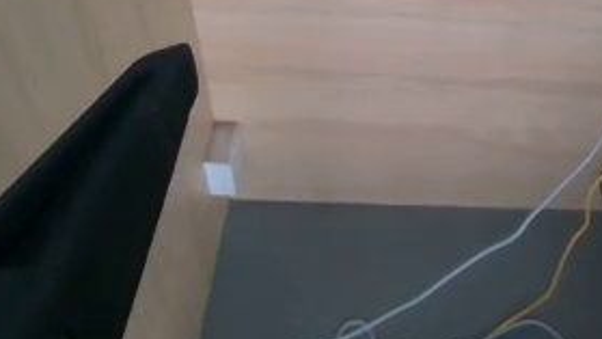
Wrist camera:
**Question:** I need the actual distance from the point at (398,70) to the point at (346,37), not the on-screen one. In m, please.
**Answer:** 0.094m

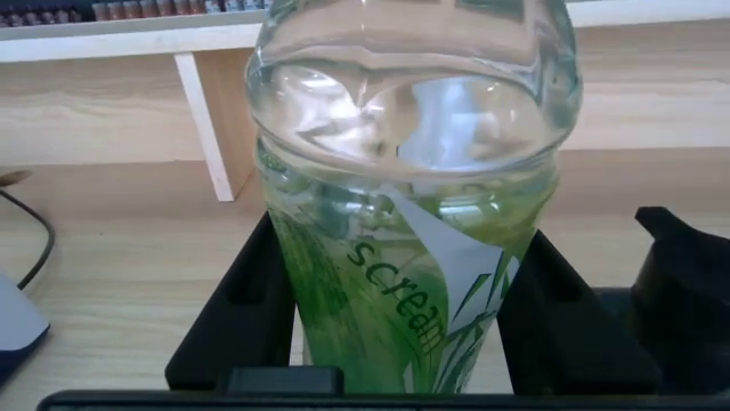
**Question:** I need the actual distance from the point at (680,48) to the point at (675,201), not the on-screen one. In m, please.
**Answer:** 0.159m

